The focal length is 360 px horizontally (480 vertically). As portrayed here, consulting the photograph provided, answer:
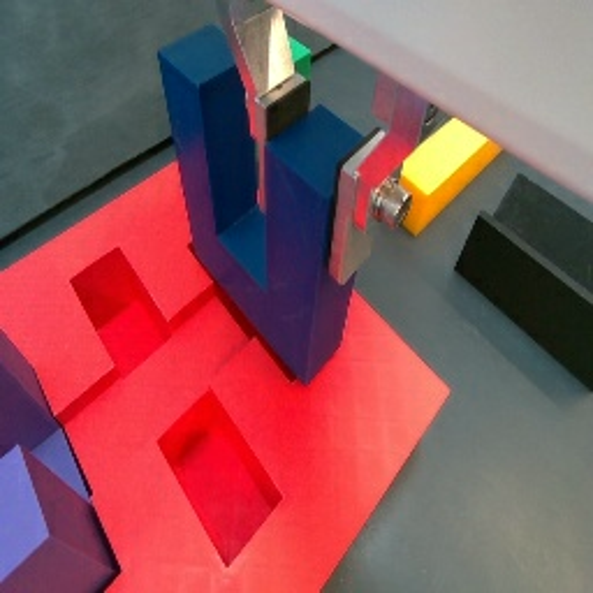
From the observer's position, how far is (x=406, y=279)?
30.9cm

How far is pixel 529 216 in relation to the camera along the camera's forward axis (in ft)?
1.040

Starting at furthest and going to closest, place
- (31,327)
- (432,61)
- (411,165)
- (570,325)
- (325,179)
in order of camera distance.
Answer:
(411,165) → (570,325) → (31,327) → (325,179) → (432,61)

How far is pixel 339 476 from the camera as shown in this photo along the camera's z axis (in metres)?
0.179

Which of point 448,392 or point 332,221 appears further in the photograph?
point 448,392

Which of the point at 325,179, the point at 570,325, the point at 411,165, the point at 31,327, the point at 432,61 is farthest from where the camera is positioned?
the point at 411,165

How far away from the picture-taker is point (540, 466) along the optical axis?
0.783 feet

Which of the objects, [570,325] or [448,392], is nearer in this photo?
[448,392]

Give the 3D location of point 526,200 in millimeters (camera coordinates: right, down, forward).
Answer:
(210, -66, 318)

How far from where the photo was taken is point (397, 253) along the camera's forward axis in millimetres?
322

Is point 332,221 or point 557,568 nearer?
point 332,221

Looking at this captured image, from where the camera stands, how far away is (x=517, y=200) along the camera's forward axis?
32.2 centimetres

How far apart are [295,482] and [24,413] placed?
0.134 meters

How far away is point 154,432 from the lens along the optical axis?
0.196 m

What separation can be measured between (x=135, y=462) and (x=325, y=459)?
0.311 ft

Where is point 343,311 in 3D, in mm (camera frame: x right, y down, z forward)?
(27, 5, 182)

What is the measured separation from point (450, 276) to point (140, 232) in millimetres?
250

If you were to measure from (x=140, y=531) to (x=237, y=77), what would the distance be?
160 mm

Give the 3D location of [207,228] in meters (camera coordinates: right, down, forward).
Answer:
(-0.046, -0.030, 0.203)

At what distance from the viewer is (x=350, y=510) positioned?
0.564ft

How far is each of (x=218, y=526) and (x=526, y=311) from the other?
253 millimetres

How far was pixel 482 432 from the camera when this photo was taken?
0.248 meters

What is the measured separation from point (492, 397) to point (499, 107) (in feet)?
0.784
